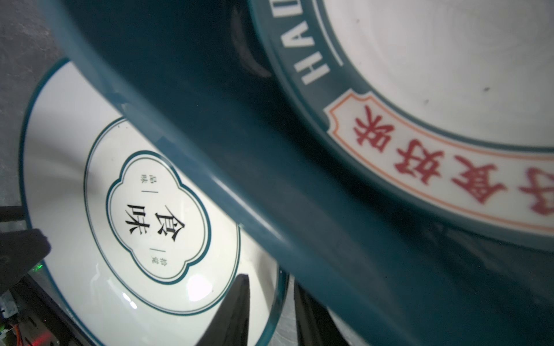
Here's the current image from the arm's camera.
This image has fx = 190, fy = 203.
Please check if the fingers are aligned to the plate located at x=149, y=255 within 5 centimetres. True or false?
False

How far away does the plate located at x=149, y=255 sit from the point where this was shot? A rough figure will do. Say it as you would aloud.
Fourteen centimetres

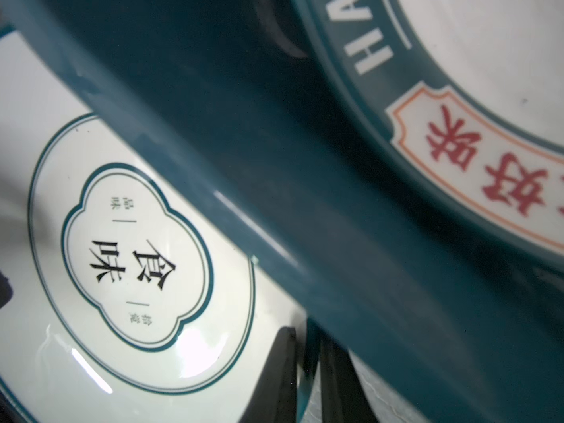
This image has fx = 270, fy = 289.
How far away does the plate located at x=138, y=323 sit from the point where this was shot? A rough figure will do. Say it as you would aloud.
Thirteen centimetres

